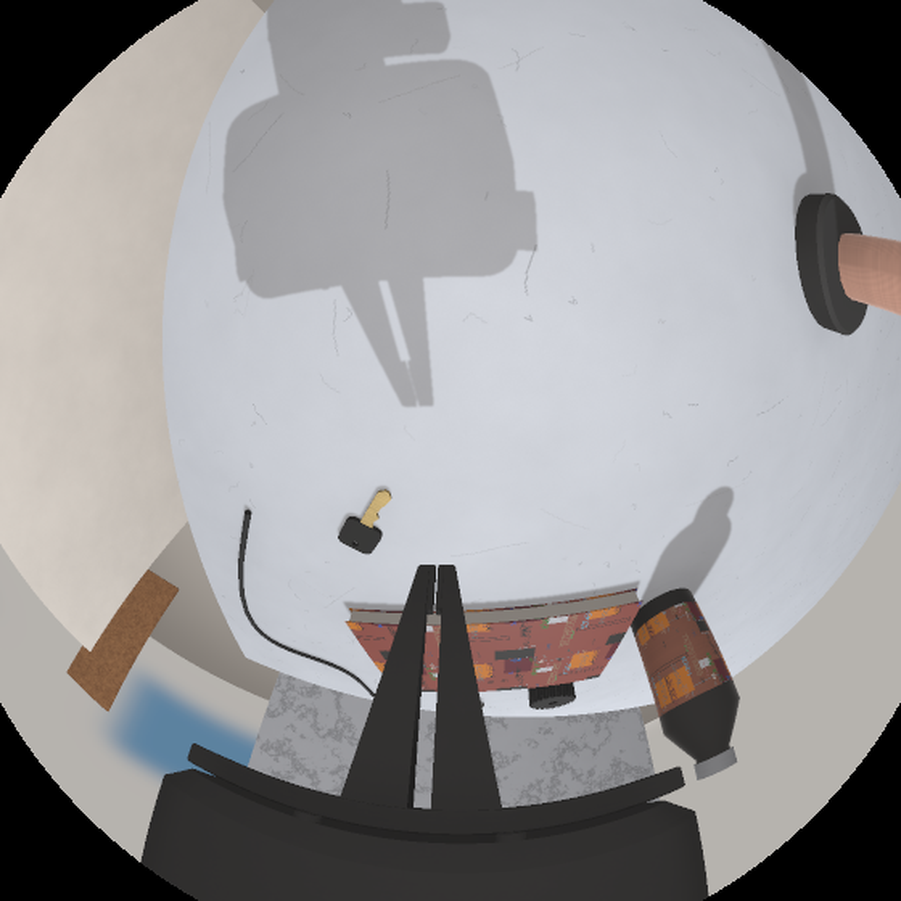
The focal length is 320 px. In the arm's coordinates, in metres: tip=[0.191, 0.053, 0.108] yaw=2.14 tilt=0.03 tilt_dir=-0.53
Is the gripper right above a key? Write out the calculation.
Key: pixel (364, 528)
Spot straight below the gripper: (445, 484)
Gap right in the image ≈ -0.046 m
Gap up in the image ≈ -0.027 m
Image right, in the arm's axes = (cos(yaw), sin(yaw)) = (cos(2.14), sin(2.14)) = (-0.539, 0.842)
Image up, in the arm's axes = (-sin(yaw), cos(yaw)) = (-0.842, -0.539)
Move = gap right * image right + gap up * image up = -0.046 * (-0.539, 0.842) + (-0.027) * (-0.842, -0.539) = (0.048, -0.024) m
Target = tip + move = (0.191, 0.053) + (0.048, -0.024) = (0.239, 0.029) m
Distance to move = sqrt(0.048^2 + (-0.024)^2) = 0.054 m
Lined up (within 0.02 m)? 0.054 >= 0.02, so no
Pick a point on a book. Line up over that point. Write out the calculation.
Book: pixel (517, 641)
Spot straight below the gripper: (445, 484)
Gap right in the image ≈ 0.046 m
Gap up in the image ≈ -0.134 m
Image right, in the arm's axes = (cos(yaw), sin(yaw)) = (cos(2.14), sin(2.14)) = (-0.539, 0.842)
Image up, in the arm's axes = (-sin(yaw), cos(yaw)) = (-0.842, -0.539)
Move = gap right * image right + gap up * image up = 0.046 * (-0.539, 0.842) + (-0.134) * (-0.842, -0.539) = (0.088, 0.111) m
Target = tip + move = (0.191, 0.053) + (0.088, 0.111) = (0.279, 0.164) m
Distance to move = sqrt(0.088^2 + 0.111^2) = 0.142 m
Lined up already (within 0.02 m)? 0.142 >= 0.02, so no
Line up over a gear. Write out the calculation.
Gear: pixel (551, 694)
Spot straight below the gripper: (445, 484)
Gap right in the image ≈ 0.098 m
Gap up in the image ≈ -0.266 m
Image right, in the arm's axes = (cos(yaw), sin(yaw)) = (cos(2.14), sin(2.14)) = (-0.539, 0.842)
Image up, in the arm's axes = (-sin(yaw), cos(yaw)) = (-0.842, -0.539)
Move = gap right * image right + gap up * image up = 0.098 * (-0.539, 0.842) + (-0.266) * (-0.842, -0.539) = (0.171, 0.226) m
Target = tip + move = (0.191, 0.053) + (0.171, 0.226) = (0.362, 0.279) m
Distance to move = sqrt(0.171^2 + 0.226^2) = 0.283 m
Lined up already (within 0.02 m)? 0.283 >= 0.02, so no
